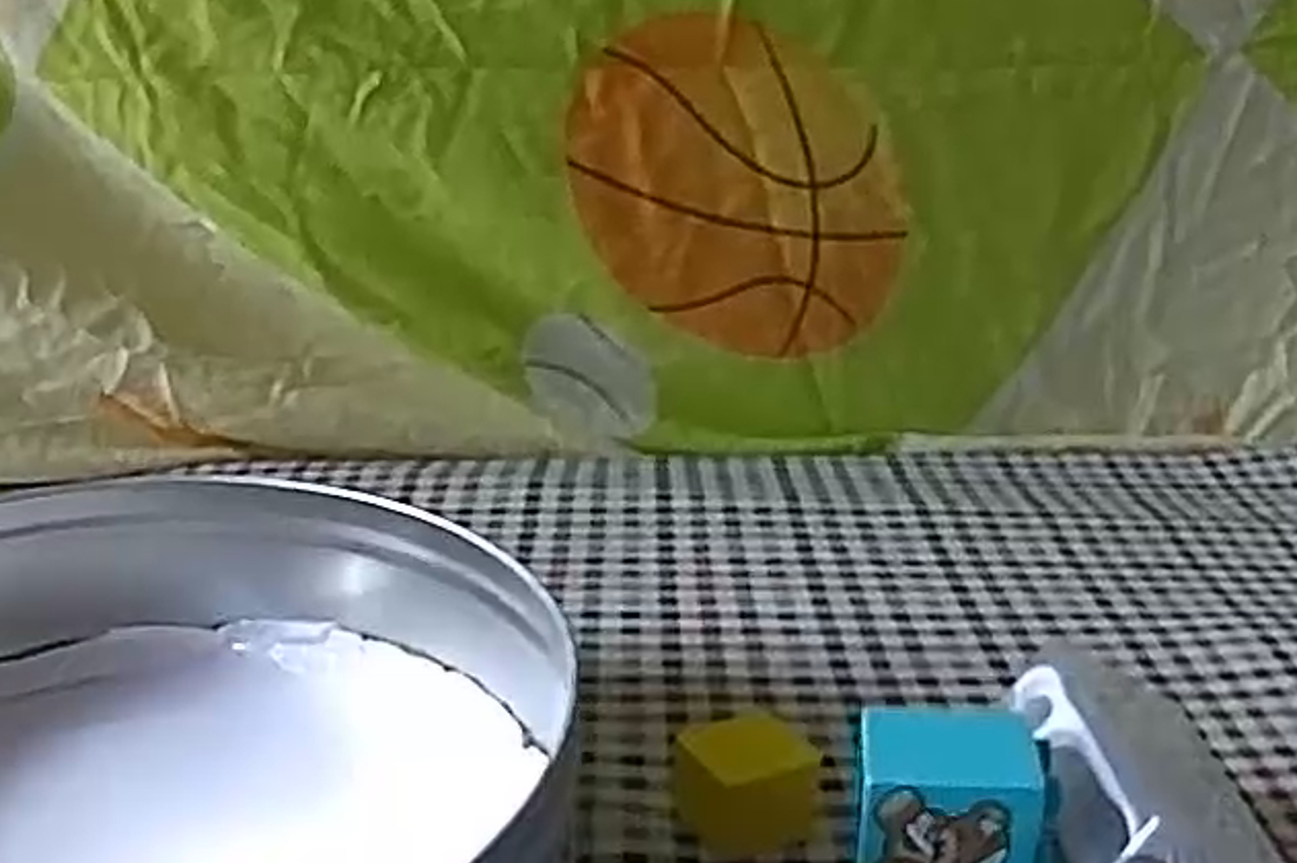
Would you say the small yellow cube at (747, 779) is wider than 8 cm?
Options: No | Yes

No

